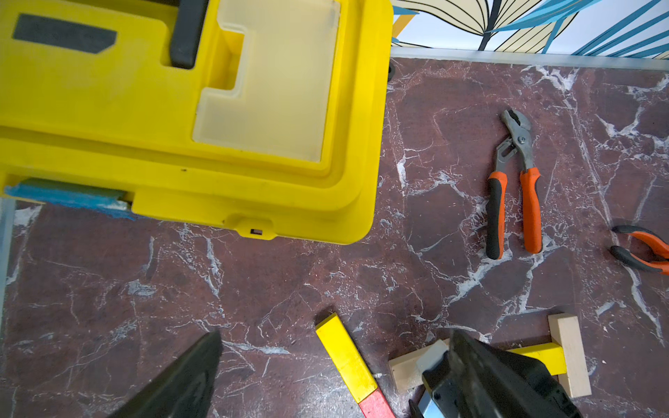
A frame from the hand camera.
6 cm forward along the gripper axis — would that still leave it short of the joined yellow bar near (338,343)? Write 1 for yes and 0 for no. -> 1
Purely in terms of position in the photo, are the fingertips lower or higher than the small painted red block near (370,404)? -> higher
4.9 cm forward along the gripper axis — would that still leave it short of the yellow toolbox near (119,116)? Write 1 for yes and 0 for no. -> 1
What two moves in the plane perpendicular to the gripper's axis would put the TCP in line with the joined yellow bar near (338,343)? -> 0.2 in right / 6.5 in down
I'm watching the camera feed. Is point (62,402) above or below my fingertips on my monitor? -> below
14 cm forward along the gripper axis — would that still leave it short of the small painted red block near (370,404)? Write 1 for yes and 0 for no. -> 0
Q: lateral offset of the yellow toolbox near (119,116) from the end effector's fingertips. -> 4.3 in left
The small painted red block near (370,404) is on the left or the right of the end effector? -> right
